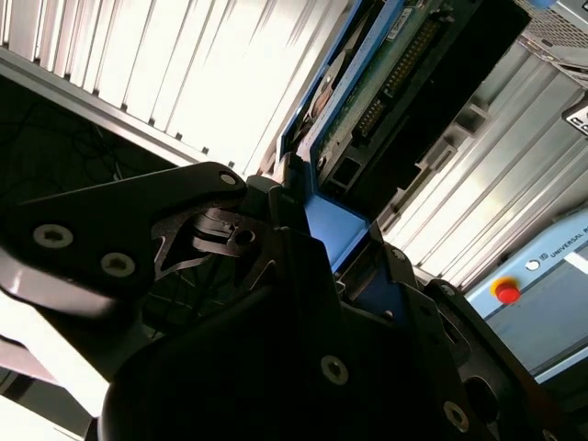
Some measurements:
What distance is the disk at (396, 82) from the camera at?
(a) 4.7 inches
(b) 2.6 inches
a
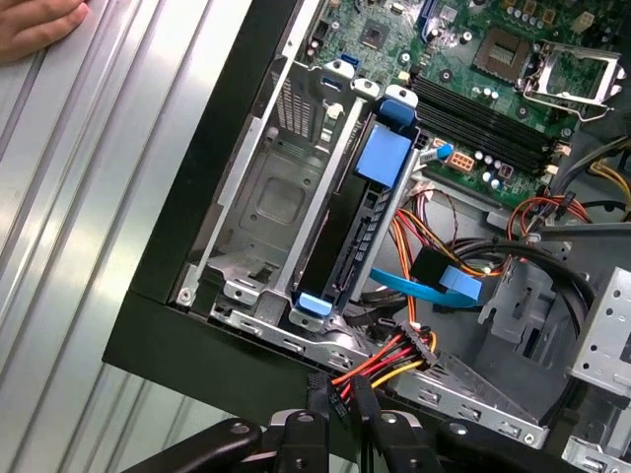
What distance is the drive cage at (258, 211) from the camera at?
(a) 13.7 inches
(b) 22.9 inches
a
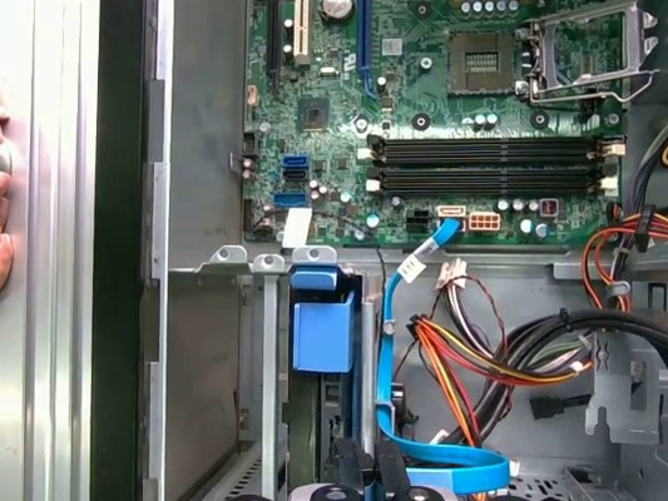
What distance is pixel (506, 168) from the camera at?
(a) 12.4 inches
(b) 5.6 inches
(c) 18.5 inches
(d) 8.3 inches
a
